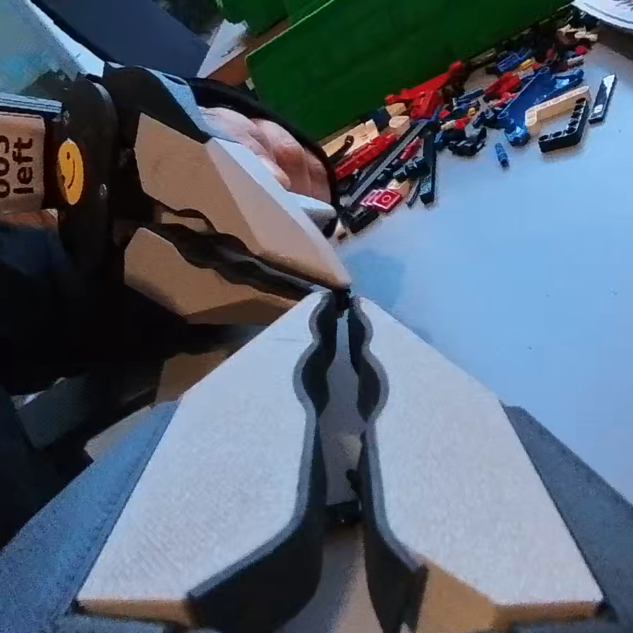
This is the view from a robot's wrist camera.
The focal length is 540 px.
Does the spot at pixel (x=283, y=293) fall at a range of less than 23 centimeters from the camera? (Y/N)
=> Y.
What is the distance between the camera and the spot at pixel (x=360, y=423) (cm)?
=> Roughly 26.6 centimeters.
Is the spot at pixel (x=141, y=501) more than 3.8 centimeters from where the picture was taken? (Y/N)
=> Y.
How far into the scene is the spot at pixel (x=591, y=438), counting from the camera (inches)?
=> Roughly 7.7 inches.
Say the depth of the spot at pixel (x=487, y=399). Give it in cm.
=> Roughly 9.6 centimeters.
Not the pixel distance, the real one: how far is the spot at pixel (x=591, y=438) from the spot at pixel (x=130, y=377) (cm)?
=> Roughly 36.9 centimeters.
